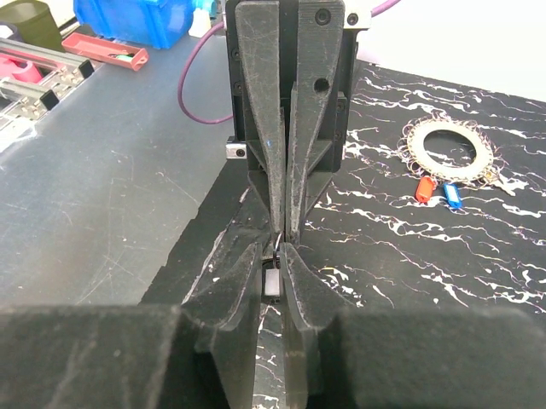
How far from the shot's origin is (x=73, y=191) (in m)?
0.529

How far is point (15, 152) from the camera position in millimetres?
581

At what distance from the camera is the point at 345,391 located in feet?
0.129

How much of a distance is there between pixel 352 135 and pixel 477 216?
0.235 metres

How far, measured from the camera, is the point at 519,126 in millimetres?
597

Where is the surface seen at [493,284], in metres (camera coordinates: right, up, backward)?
(0.287, -0.100, -0.432)

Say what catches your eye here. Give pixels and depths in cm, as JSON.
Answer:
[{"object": "plain silver key", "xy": [502, 181], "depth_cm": 52.8}, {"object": "blue-headed key", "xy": [452, 196], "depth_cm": 50.3}, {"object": "red-headed key", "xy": [424, 188], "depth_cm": 51.5}]

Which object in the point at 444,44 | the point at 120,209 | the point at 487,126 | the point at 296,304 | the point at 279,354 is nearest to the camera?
the point at 296,304

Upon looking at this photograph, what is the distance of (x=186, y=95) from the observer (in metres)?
0.660

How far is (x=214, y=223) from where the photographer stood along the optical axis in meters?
0.490

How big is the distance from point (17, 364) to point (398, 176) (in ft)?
1.825

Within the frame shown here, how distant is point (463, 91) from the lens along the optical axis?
655mm

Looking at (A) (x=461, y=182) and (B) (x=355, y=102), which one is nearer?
(A) (x=461, y=182)

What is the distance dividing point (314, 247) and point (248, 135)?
290 mm

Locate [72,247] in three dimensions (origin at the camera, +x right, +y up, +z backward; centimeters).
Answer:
(-28.6, -5.6, -47.1)

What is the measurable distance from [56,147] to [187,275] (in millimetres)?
362

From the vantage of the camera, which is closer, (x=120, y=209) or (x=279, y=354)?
(x=279, y=354)

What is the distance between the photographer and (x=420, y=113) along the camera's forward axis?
620 millimetres
